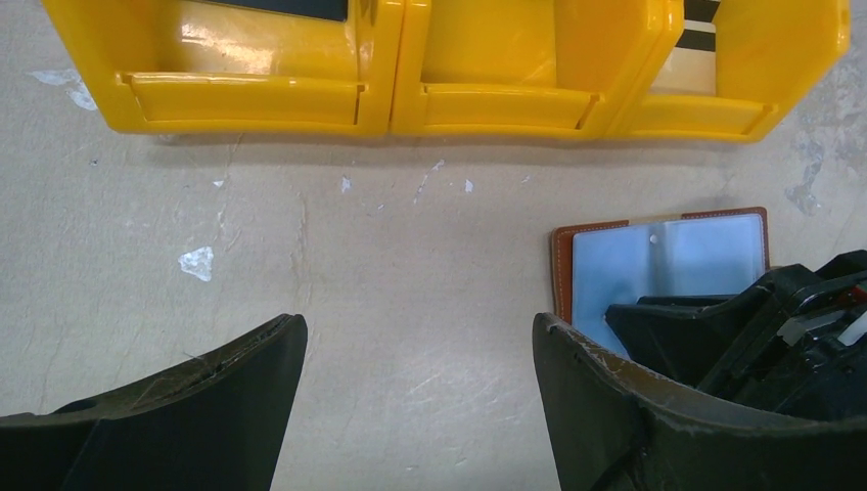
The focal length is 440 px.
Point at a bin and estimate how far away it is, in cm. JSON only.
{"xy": [266, 91], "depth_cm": 18.8}
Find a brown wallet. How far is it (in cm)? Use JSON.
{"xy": [561, 235], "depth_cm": 27.2}
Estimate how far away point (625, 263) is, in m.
0.28
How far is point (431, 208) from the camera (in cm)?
25.3
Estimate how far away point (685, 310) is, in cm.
21.9
